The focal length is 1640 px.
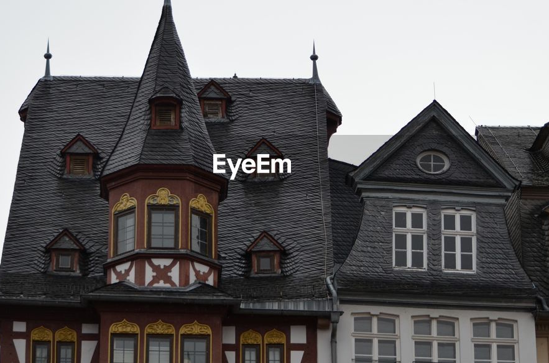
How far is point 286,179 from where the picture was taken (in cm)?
4960

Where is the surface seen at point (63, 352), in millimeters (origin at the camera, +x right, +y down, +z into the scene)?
(-5709, 4624, 44731)

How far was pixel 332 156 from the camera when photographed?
63958mm

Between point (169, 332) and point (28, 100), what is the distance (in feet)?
39.0

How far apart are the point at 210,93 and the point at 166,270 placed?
934 centimetres

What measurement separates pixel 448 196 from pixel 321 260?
4260 millimetres

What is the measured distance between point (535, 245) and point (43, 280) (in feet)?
46.7

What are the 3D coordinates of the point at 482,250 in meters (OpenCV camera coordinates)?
(5.96, 1.97, 46.96)

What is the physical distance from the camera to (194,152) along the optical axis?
46247mm

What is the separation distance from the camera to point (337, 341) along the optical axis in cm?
4524

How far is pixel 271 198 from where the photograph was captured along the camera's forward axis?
48962 millimetres

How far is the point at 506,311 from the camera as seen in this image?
46.1 metres

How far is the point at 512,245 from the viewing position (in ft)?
156

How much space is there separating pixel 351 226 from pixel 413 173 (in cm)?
240

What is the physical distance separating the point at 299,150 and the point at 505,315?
28.3 ft

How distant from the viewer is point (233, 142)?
167ft

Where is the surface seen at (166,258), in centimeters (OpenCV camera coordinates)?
(-291, 209, 4458)

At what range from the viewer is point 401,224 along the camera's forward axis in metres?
47.2
